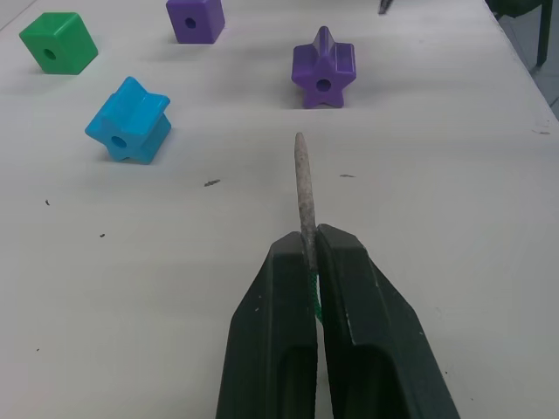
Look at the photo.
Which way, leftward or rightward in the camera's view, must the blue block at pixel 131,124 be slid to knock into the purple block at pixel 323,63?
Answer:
rightward
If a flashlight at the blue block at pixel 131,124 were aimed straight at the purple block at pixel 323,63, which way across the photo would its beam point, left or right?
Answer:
right
